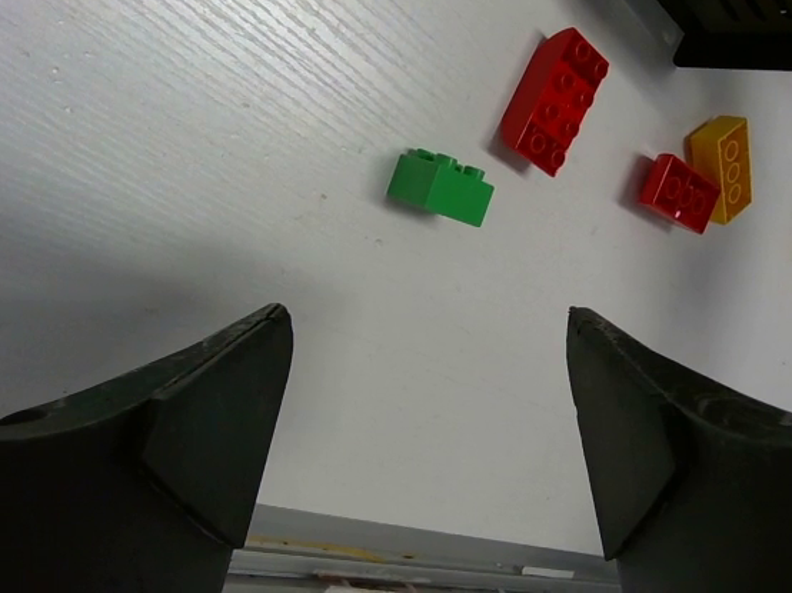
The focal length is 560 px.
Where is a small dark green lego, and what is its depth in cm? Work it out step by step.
Position in the image: (431, 182)
Endpoints: (396, 168), (489, 202)
Span in the image = sqrt((489 - 396)**2 + (202 - 168)**2) = 99 px
Actual span ~ 4.3 cm
Depth = focal length * actual span / span in the image = 560 * 4.3 / 99 = 24.3 cm
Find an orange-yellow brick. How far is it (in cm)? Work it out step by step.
Position in the image: (719, 146)
Endpoints: (717, 118), (723, 223)
Span in the image = sqrt((723 - 717)**2 + (223 - 118)**2) = 105 px
Actual span ~ 6.9 cm
Depth = focal length * actual span / span in the image = 560 * 6.9 / 105 = 36.8 cm
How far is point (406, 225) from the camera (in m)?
0.260
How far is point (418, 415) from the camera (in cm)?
29.8
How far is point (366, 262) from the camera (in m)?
0.254
